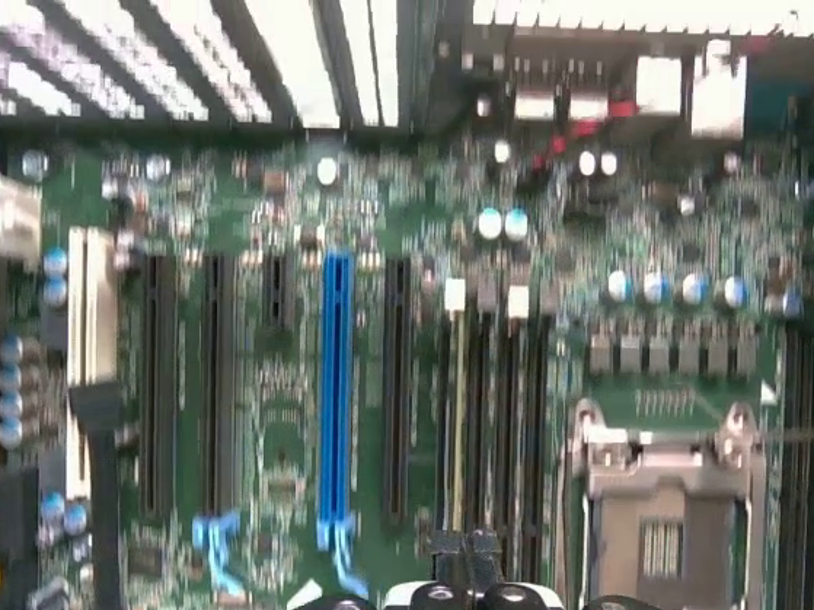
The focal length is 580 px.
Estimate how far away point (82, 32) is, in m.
0.135
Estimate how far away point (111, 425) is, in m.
0.181
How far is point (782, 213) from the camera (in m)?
0.205
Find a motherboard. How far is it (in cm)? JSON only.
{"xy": [366, 353], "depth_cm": 20.1}
